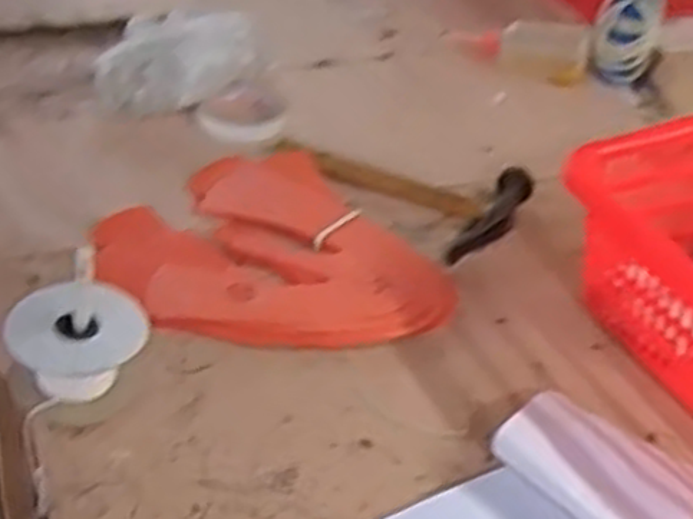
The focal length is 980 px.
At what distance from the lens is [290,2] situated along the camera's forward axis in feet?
3.746

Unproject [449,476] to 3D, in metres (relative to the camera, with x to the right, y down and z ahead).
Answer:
(0.068, 0.143, 0.648)

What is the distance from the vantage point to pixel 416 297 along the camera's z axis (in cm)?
76.8

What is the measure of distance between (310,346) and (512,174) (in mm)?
290

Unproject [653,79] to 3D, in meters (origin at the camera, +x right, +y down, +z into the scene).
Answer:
(0.342, -0.201, 1.110)

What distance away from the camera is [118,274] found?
72.8 centimetres

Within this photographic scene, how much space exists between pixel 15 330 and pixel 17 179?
0.252 meters

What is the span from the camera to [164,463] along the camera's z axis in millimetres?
625

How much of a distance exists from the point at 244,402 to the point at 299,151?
1.016ft

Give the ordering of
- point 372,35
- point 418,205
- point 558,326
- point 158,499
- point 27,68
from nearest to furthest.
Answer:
point 158,499 < point 558,326 < point 418,205 < point 27,68 < point 372,35

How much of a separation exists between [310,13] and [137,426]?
24.93 inches

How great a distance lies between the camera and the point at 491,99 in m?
1.076

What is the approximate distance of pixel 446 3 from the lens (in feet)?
4.242

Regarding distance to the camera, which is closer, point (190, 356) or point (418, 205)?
point (190, 356)

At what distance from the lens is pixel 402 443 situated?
664 mm

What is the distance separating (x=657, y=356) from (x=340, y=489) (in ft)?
0.886

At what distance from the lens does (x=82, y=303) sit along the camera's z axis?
653 millimetres

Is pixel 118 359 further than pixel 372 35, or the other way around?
pixel 372 35

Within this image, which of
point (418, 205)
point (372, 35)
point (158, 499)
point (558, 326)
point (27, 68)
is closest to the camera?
point (158, 499)

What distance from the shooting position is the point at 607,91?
1101mm

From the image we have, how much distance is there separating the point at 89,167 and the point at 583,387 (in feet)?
1.541

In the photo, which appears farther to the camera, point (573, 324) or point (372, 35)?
point (372, 35)

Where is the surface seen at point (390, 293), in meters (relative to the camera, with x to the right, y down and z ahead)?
(0.034, 0.026, 0.763)
